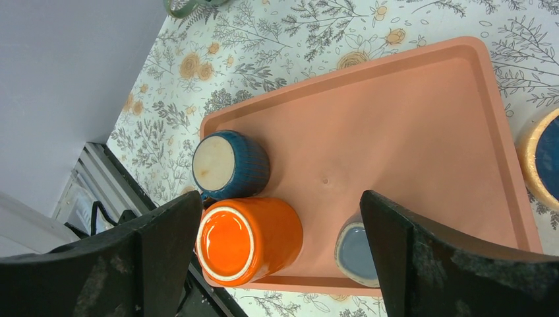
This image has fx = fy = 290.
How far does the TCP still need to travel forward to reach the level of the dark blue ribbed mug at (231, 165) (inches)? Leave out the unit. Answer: 4.5
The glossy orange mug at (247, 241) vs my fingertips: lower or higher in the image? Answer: lower
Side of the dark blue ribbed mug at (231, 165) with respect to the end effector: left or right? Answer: left
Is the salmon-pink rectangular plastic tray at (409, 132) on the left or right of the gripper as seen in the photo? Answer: right
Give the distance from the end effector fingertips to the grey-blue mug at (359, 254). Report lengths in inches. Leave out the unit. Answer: 3.8
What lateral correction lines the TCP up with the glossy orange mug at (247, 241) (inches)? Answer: left: 1.2
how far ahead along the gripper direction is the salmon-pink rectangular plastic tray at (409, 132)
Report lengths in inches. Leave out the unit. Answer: 4.9
